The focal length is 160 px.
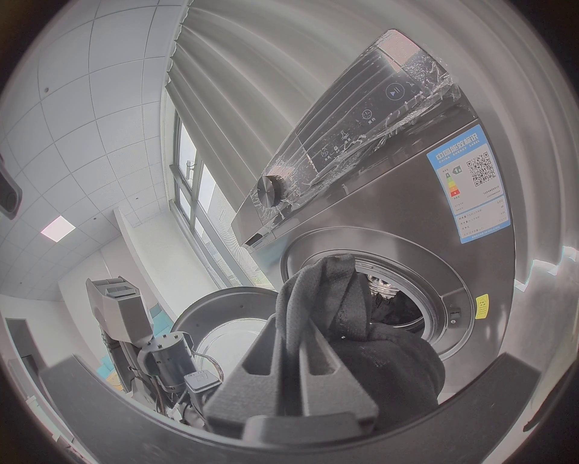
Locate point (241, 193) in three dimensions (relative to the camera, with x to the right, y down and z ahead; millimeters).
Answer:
(-338, -266, 1049)

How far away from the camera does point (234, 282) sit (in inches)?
129.55

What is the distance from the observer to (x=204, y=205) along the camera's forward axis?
2449mm

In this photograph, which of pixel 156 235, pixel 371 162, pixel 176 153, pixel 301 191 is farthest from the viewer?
pixel 156 235

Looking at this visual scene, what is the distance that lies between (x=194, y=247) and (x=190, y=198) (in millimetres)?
1337

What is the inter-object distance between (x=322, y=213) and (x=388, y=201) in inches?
3.83

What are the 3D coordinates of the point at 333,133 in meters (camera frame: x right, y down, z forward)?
(0.052, -0.115, 0.162)

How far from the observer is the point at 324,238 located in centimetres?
26.6

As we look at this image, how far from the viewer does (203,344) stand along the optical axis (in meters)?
0.318

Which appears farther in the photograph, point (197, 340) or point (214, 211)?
point (214, 211)

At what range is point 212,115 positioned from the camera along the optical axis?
835 mm

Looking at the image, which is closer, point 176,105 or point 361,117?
point 361,117

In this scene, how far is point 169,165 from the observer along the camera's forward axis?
7.748 feet

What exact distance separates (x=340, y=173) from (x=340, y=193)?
2.7 cm

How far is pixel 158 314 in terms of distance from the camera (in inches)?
99.28

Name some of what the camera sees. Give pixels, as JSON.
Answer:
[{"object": "garment", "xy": [337, 297]}]

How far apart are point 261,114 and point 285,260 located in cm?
75.1

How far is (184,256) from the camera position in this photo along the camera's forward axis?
10.608 feet
